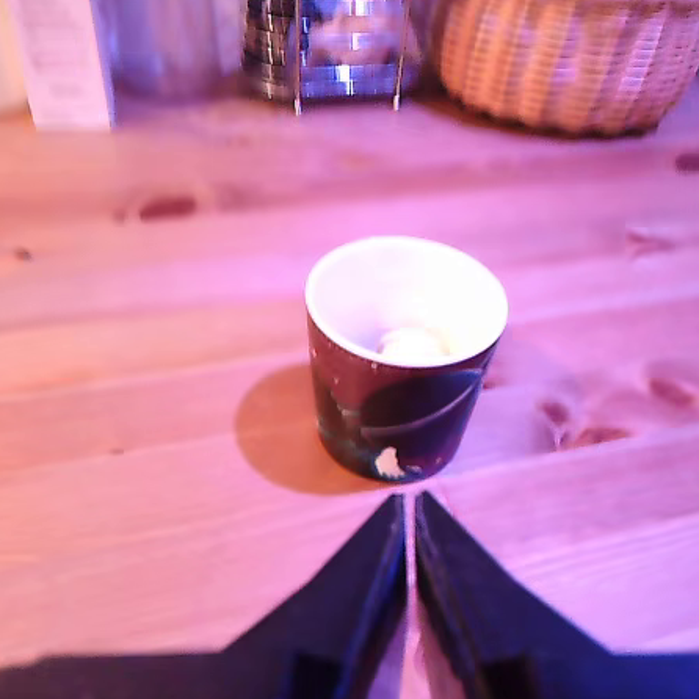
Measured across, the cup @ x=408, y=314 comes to 6.9 cm.
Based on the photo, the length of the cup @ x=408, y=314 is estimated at 10.7 cm.
